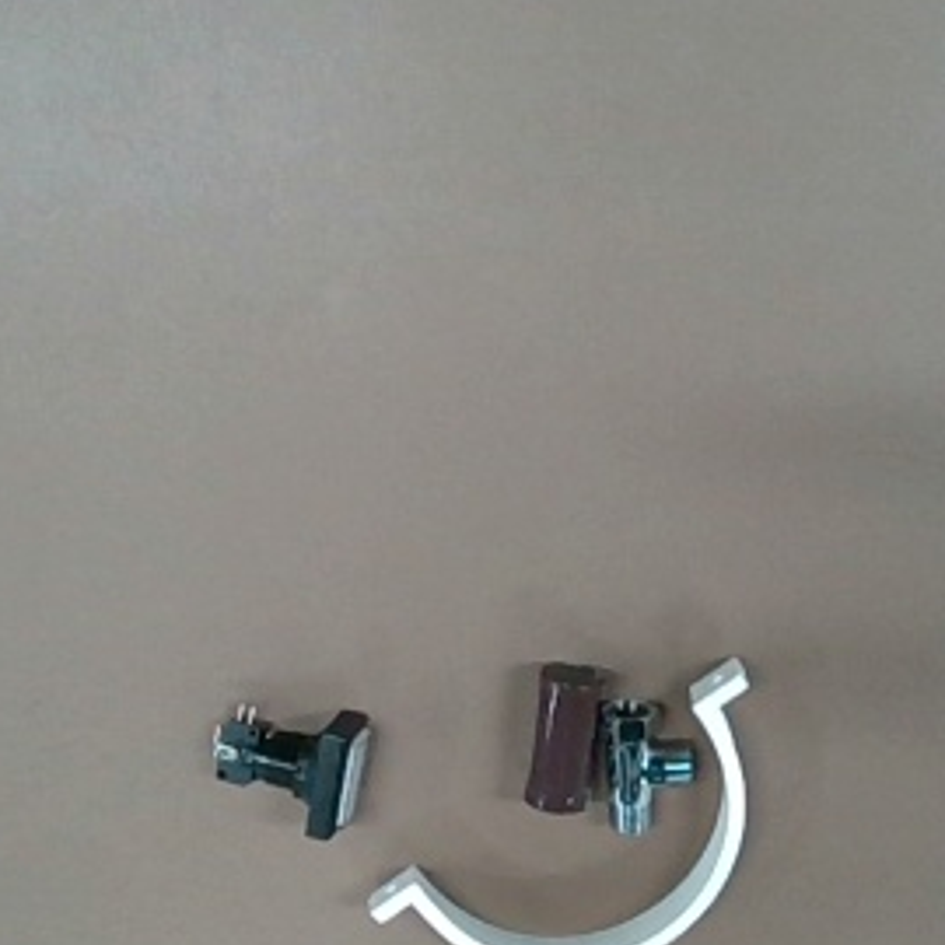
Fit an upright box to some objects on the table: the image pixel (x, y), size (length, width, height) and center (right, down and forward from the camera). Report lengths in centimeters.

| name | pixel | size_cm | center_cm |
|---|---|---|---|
| black metal fitting | [327, 768] | [6.5, 5.0, 2.7] | [-7.9, 13.0, 58.9] |
| dark brown cylinder | [568, 694] | [6.2, 2.8, 2.4] | [4.0, 11.4, 58.5] |
| black metal fitting | [638, 764] | [5.7, 3.9, 1.8] | [7.7, 12.9, 59.0] |

